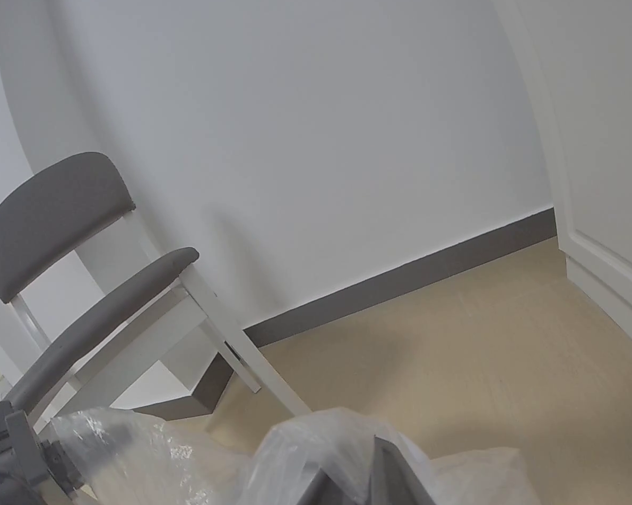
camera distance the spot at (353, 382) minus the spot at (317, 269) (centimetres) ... -25.0
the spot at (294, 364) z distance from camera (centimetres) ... 77.2
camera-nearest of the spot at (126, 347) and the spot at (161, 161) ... spot at (126, 347)
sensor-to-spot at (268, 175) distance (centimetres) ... 75.3
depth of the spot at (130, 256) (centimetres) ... 77.2
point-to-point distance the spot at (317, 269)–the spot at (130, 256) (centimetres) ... 57.6
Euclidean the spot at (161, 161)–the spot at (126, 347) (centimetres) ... 67.8
